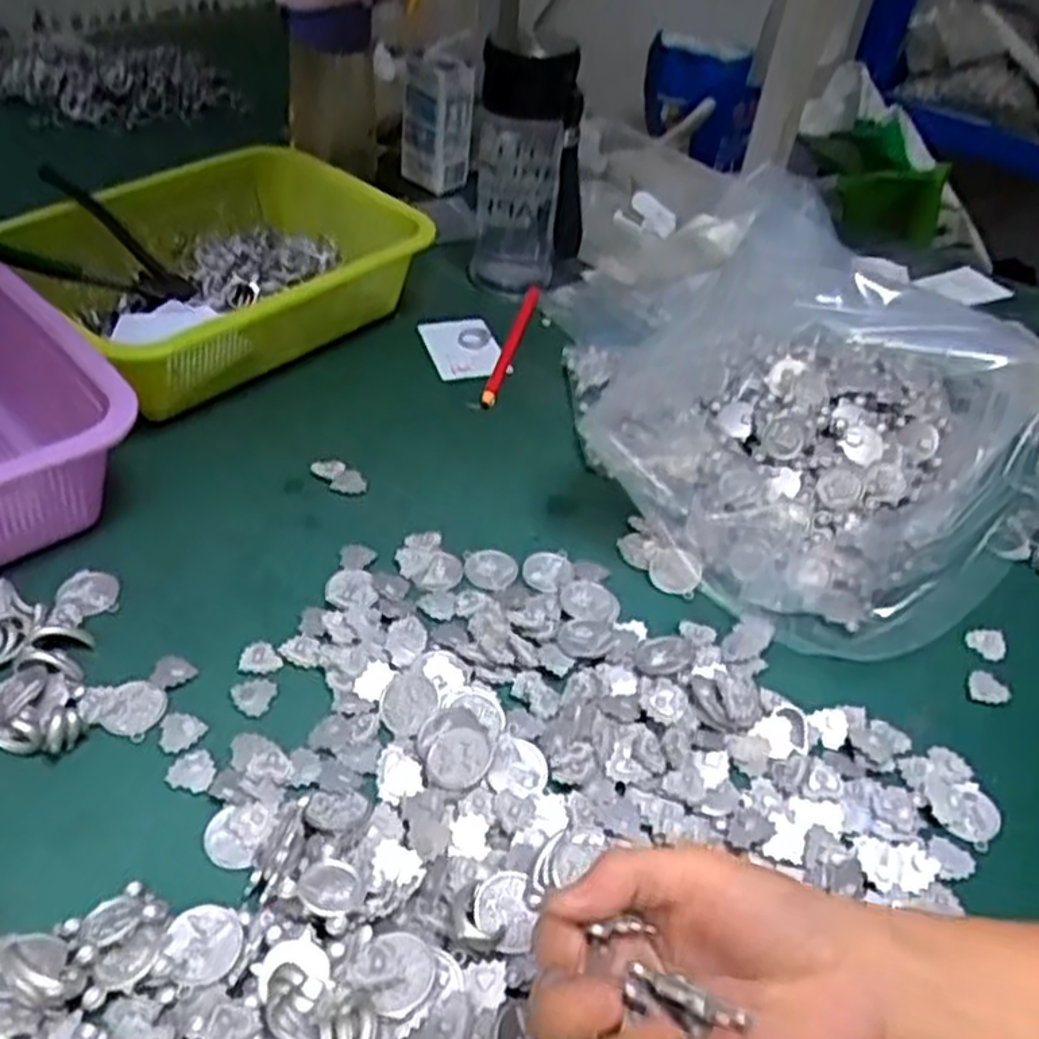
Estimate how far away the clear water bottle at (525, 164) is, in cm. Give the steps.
Edge pixels: (535, 34), (517, 294)
True span ~ 20.9 cm
Span in pixels = sqrt((535 - 517)**2 + (294 - 34)**2) = 261 px
Focal length ~ 930 px
Distance = focal length * true span / span in pixels = 930 * 20.9 / 261 = 74.5 cm
